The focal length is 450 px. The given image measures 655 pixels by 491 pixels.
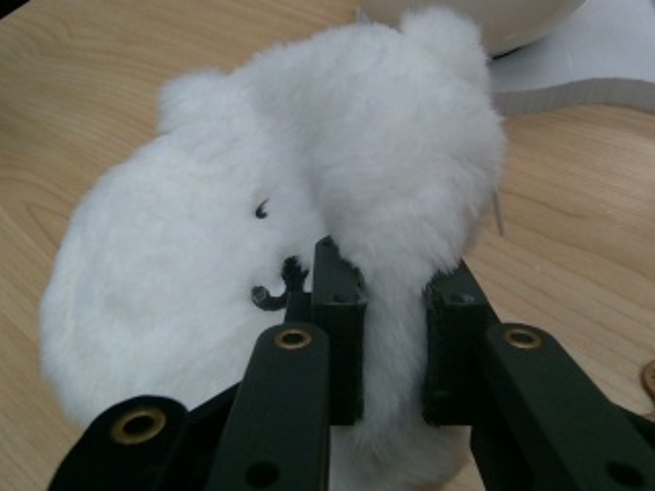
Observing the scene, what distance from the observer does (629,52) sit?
0.705 ft

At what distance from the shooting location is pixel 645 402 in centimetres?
14.6

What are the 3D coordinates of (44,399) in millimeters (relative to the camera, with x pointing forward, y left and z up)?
(186, 117, -64)

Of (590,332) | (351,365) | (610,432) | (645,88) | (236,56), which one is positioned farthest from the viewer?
(236,56)

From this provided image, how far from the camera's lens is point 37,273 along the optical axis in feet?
0.734

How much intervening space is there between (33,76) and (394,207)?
13.41 inches

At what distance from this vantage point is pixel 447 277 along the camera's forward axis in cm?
8.8

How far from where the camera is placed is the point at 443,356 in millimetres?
79

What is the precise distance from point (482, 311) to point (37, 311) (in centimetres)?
21.1

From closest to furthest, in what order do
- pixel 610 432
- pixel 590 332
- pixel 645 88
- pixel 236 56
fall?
pixel 610 432, pixel 590 332, pixel 645 88, pixel 236 56

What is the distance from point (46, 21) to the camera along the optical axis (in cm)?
36.6

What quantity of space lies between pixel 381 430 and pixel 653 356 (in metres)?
0.126

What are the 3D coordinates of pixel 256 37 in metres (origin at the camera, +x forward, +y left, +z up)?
(0.303, 0.048, 0.141)

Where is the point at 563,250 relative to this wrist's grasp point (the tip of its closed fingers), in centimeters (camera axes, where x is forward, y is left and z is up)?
(6.9, -8.5, 0.6)

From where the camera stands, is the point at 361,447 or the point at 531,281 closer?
the point at 361,447

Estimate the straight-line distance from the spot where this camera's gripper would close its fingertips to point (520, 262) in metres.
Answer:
0.096

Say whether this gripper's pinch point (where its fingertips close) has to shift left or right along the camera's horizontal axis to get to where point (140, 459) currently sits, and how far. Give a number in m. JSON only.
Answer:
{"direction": "left", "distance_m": 0.035}

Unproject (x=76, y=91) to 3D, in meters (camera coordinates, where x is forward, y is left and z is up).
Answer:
(0.305, 0.169, 0.104)

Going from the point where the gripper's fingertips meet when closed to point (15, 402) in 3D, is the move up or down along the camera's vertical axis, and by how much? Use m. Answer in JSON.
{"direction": "down", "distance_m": 0.057}

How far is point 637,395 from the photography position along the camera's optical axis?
0.147m

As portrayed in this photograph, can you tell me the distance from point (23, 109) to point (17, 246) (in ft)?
0.398

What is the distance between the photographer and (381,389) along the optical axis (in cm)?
8.5

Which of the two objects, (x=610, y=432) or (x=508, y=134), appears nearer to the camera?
(x=610, y=432)

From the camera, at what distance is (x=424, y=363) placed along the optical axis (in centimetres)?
8.5

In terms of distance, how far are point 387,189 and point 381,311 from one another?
2.6cm

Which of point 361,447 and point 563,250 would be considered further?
point 563,250
